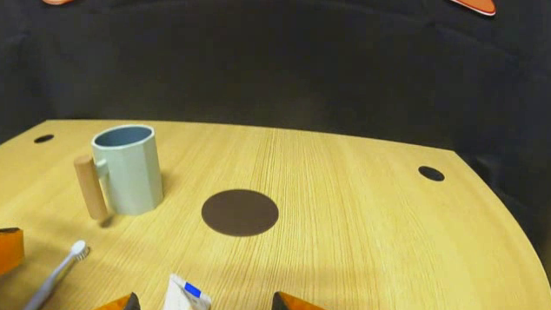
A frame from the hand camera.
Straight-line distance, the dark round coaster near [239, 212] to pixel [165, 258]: eleven centimetres.
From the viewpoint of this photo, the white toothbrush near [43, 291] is sixteen centimetres away.
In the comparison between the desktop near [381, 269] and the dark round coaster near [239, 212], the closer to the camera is the desktop.
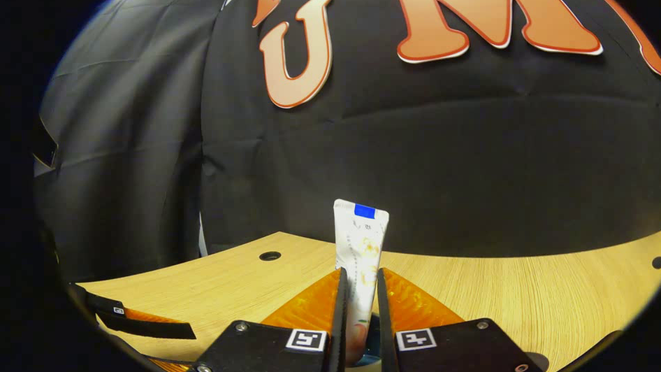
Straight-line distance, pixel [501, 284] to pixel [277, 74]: sixty-nine centimetres.
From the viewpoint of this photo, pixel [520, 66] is seventeen centimetres away.
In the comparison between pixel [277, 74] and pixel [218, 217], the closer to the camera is pixel [277, 74].
